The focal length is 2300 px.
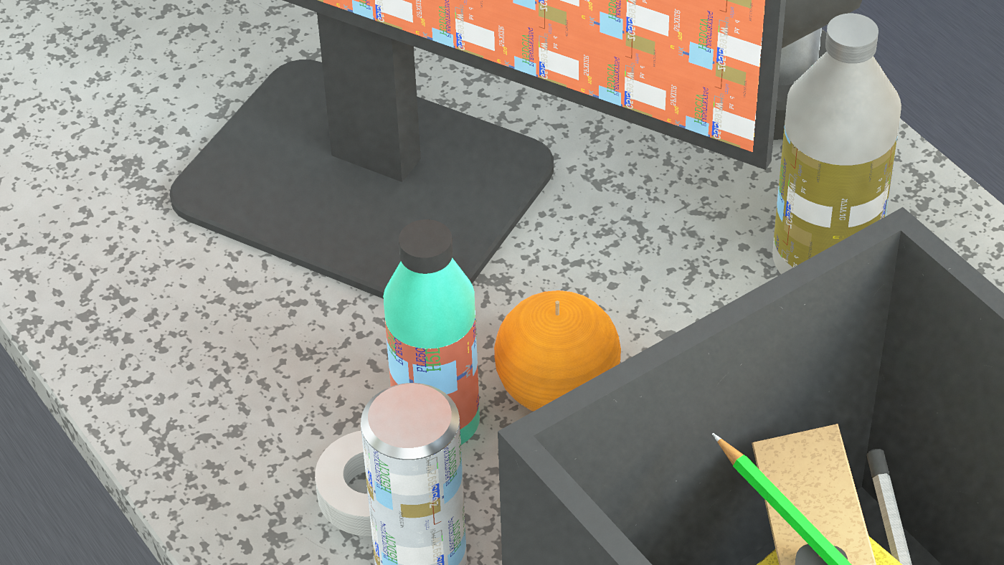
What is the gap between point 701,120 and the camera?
133.9 cm

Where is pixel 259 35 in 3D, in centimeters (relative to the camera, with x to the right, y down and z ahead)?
(-17.4, -17.7, 165.3)

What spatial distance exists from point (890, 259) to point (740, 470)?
146mm

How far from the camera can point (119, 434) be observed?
140.3cm

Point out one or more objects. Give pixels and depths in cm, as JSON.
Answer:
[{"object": "monitor", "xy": [452, 162], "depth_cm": 154.5}, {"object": "bottle", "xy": [835, 145], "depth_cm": 137.6}]

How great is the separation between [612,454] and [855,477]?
0.236 m

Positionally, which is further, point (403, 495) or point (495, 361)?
point (495, 361)

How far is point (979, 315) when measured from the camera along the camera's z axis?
1175mm

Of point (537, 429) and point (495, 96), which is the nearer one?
point (537, 429)

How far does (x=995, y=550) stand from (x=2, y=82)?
2.540 feet

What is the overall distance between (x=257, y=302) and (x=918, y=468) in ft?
1.441

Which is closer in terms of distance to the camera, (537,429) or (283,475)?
(537,429)

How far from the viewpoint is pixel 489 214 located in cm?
151.1

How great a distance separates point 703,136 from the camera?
1.348m

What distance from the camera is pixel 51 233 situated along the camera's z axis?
4.991 ft

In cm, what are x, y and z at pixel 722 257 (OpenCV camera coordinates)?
(14.3, -1.6, 149.4)

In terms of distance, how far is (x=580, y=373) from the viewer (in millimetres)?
1360

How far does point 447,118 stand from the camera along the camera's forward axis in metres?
1.574
